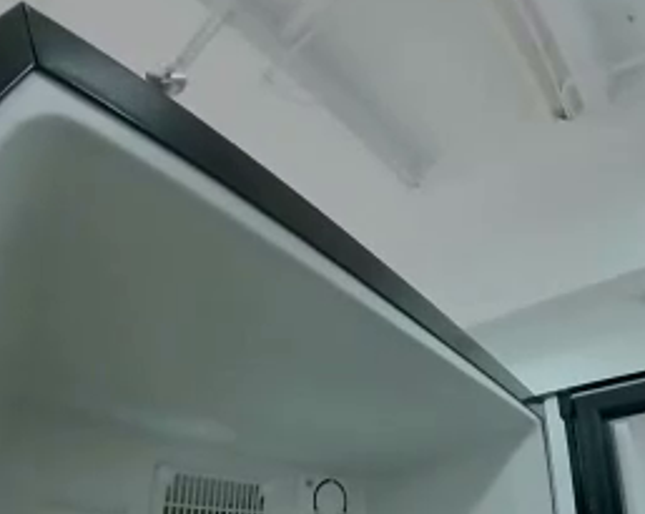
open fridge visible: yes
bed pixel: not found
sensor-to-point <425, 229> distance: 106.6 inches
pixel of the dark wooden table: not found
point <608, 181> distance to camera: 71.6 inches
